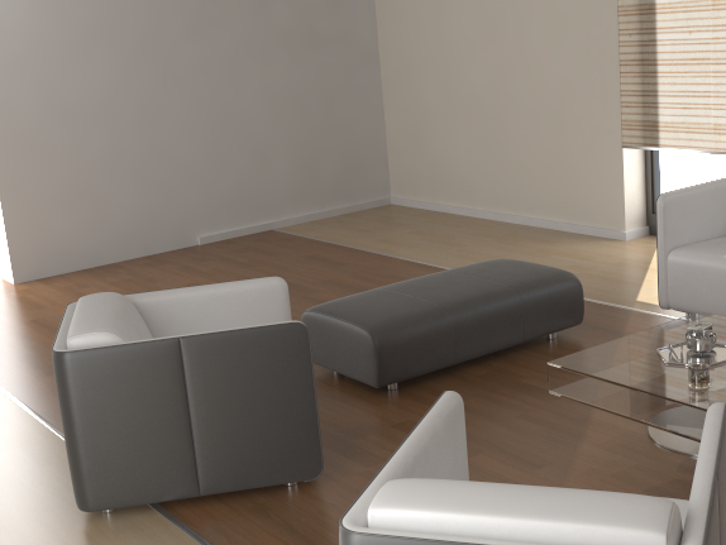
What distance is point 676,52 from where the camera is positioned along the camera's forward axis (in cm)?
701

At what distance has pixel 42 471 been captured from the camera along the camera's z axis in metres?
4.56

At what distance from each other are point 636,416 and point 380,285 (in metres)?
3.15

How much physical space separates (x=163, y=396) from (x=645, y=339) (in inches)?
77.6

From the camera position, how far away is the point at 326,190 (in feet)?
31.1

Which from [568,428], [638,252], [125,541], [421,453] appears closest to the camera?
[421,453]

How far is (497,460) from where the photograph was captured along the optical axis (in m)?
4.28

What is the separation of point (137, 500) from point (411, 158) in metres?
5.89

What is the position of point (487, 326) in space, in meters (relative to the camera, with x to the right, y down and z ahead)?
(0.59, 0.26, 5.30)

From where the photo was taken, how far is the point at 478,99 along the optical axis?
8643 mm

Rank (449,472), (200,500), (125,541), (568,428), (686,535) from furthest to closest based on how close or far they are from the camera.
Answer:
(568,428) → (200,500) → (125,541) → (449,472) → (686,535)

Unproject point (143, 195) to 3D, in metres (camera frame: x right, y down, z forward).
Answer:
(-1.68, -0.59, 8.53)

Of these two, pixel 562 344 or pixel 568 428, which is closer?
pixel 568 428

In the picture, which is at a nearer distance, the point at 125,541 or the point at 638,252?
the point at 125,541

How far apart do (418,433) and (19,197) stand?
582 centimetres

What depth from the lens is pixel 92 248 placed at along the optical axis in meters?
8.36

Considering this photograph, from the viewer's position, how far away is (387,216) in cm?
928

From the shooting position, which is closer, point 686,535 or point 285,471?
point 686,535

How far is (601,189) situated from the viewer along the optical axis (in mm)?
7786

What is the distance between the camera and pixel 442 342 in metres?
5.15

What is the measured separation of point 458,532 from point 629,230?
18.6 feet

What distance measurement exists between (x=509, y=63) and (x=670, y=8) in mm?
1552

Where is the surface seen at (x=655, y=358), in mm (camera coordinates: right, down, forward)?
(1129, 332, 4364)
